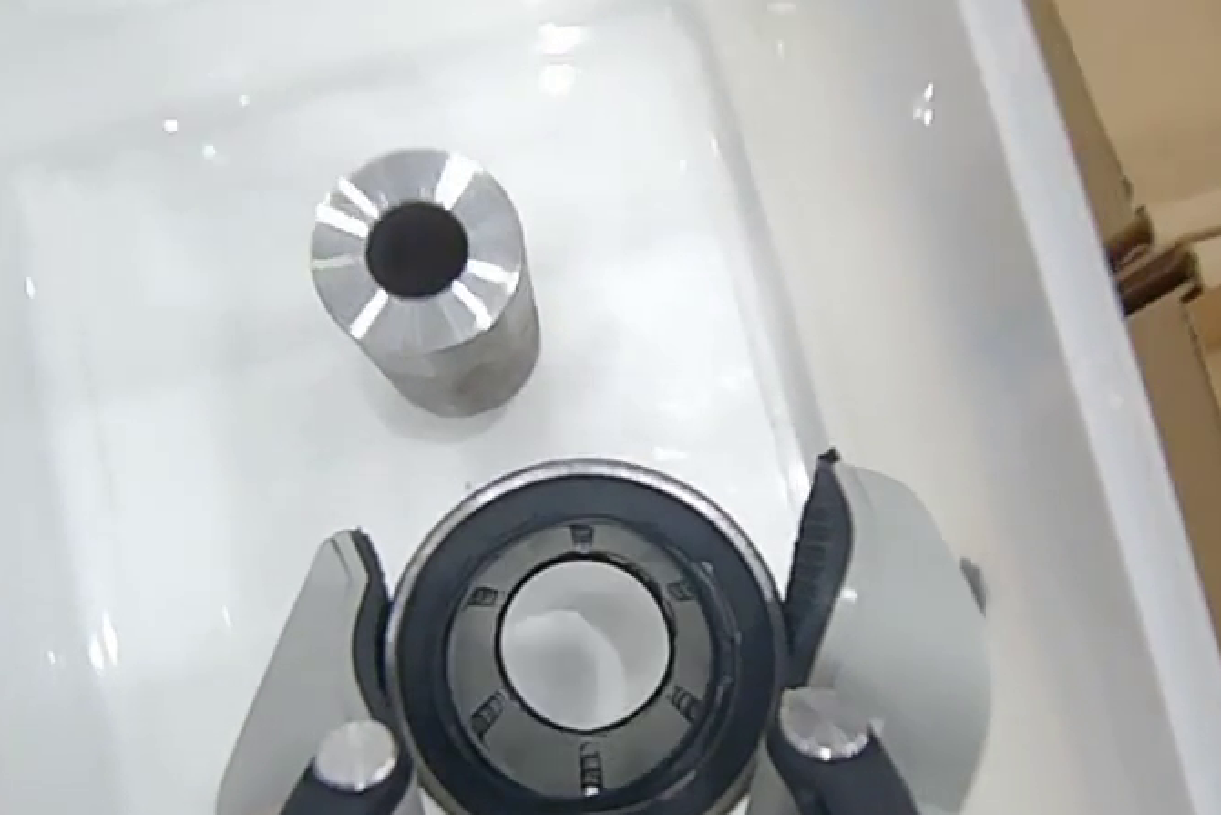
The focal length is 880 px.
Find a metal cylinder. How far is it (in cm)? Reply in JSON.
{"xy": [423, 288], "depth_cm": 15.2}
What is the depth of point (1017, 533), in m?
0.138
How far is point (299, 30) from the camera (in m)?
0.194
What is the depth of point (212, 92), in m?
0.205
